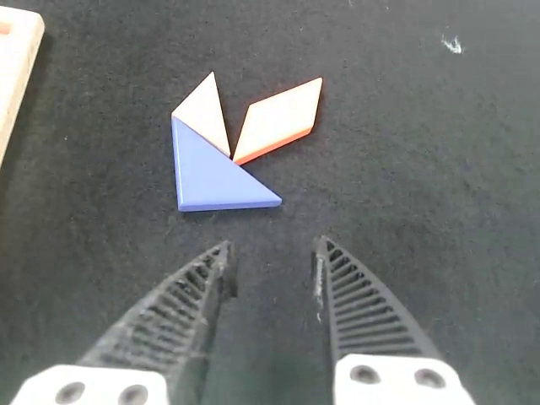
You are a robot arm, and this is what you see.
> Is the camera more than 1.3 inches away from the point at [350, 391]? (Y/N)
Y
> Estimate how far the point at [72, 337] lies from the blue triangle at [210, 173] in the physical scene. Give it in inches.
3.4 inches
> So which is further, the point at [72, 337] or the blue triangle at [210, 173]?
the blue triangle at [210, 173]
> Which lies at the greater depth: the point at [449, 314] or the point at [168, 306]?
the point at [449, 314]
